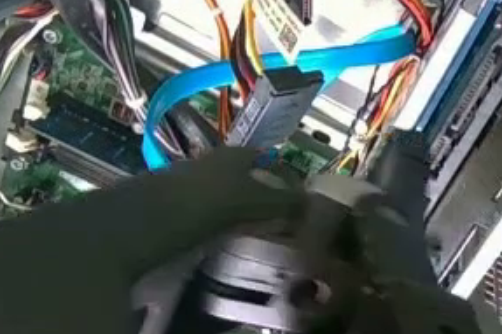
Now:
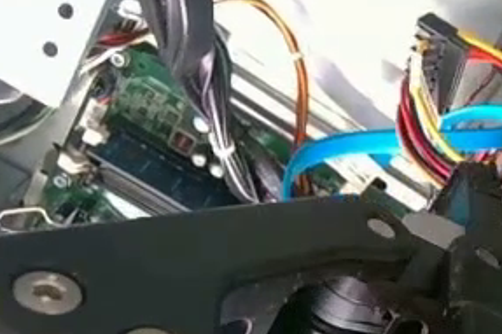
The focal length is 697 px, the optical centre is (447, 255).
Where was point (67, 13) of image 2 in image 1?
out of view
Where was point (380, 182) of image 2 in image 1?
[322, 135]
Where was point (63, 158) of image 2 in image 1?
[11, 138]
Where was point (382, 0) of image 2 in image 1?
out of view
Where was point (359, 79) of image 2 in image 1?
hidden
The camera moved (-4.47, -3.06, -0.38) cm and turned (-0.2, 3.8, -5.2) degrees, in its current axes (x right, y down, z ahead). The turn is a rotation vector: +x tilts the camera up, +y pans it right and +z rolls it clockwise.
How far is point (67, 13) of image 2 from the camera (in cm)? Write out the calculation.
In image 1: out of view, so can't triangulate
Depth ≈ 14.7 cm
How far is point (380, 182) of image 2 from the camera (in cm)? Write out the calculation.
In image 1: (322, 135)
Lens distortion: small
Corrected for the turn = (322, 135) rotated by (0.2, -3.8, 5.2) degrees = (285, 118)
Shift in x = 285 − 380 = -95 px
Pixels from centre = 285 − 447 = -162 px
Depth = (focal length × move right − pixels from centre × move ahead) / shift = (697 × (-4.47) − (-162) × (-0.38)) / (-95) = (-3115.59 − 61.56) / (-95) = -3177.15 / (-95) = 33.4 cm
